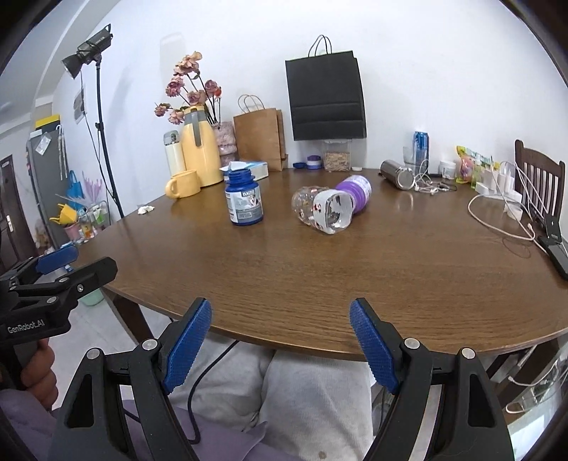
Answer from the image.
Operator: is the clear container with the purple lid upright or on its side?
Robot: lying on its side
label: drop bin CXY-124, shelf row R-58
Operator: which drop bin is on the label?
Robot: The drop bin is CXY-124.
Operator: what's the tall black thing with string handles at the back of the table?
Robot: a paper shopping bag
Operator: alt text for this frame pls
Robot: Gripper view of a cluttered brown table
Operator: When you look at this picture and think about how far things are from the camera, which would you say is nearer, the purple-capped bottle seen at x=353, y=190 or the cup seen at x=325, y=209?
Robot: The cup
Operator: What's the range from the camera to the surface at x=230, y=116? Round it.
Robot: Around 83 cm
